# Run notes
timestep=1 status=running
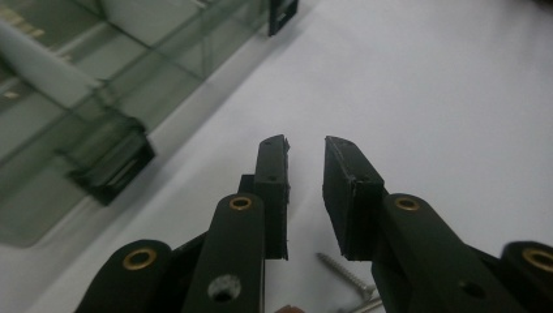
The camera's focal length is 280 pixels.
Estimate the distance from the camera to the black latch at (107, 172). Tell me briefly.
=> I'd estimate 9.1 cm.
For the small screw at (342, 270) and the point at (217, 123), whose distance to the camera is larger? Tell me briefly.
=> The point at (217, 123) lies farther out.
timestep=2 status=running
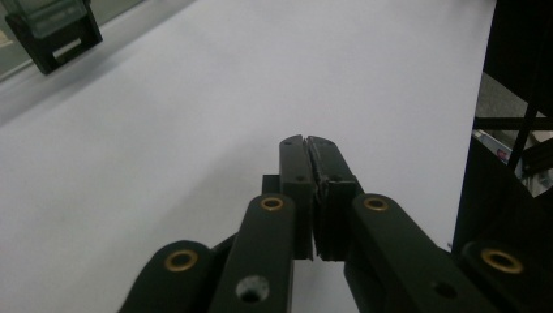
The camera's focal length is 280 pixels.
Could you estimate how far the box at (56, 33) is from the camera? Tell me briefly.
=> Around 10.4 cm.
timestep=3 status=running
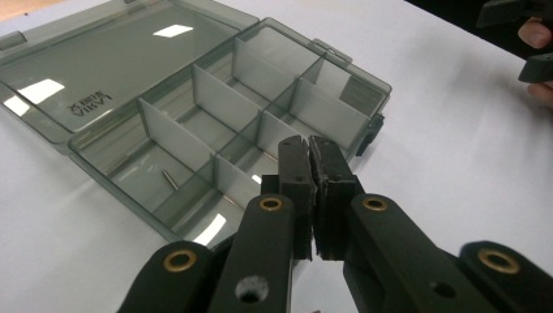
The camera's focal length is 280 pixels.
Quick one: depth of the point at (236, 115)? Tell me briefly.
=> About 21.6 cm from the camera.
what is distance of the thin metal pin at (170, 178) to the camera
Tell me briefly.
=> That's 19.7 cm.
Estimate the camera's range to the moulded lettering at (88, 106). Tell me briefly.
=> Approximately 20.1 cm.
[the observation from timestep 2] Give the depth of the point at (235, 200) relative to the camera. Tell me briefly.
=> The point at (235, 200) sits about 11.5 cm away.
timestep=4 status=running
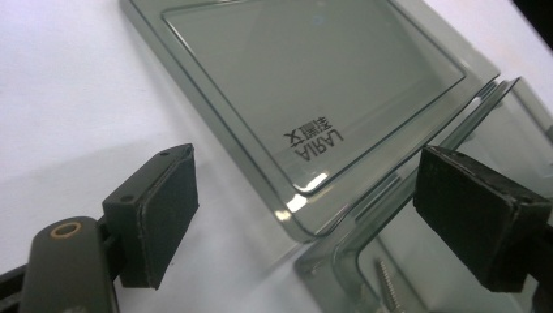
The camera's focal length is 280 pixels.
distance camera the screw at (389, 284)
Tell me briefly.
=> About 13.3 cm from the camera.
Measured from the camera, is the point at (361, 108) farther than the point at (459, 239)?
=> yep
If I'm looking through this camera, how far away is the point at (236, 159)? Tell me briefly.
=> Close to 12.4 cm.
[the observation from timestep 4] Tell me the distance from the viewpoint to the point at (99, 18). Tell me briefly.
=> 12.1 cm or so.
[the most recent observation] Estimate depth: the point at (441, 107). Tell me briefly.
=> Depth: 20.1 cm.
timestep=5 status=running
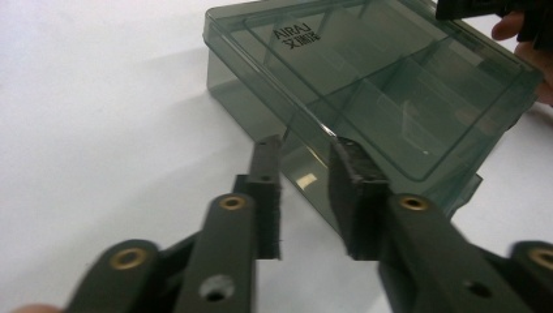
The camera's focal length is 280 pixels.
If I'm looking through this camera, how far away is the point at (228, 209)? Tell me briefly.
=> Looks like 6.9 cm.
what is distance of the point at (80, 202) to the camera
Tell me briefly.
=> About 11.6 cm from the camera.
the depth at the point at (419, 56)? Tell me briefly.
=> It's roughly 21.0 cm from the lens.
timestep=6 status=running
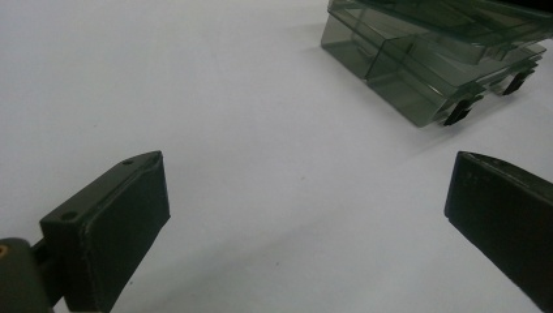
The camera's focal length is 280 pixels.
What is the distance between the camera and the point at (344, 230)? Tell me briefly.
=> 15.4 cm.
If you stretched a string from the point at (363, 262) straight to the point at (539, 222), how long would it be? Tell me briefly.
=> It comes to 9.0 cm.
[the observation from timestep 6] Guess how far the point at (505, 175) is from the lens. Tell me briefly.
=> Looks like 7.4 cm.
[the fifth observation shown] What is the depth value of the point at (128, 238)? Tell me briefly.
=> It's about 11.3 cm away.
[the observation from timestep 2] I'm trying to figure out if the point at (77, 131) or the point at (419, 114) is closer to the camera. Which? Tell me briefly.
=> The point at (77, 131) is the nearer one.
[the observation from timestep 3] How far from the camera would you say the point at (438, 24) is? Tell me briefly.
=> It's roughly 40.8 cm from the lens.
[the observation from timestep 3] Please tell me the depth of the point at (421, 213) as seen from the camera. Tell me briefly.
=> It's about 22.6 cm away.
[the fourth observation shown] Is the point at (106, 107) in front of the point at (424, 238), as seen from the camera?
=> yep
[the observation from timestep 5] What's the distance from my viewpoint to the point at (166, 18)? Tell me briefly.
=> The camera is 20.3 cm from the point at (166, 18).
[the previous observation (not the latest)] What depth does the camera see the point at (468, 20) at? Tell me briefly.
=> Roughly 36.7 cm from the viewpoint.
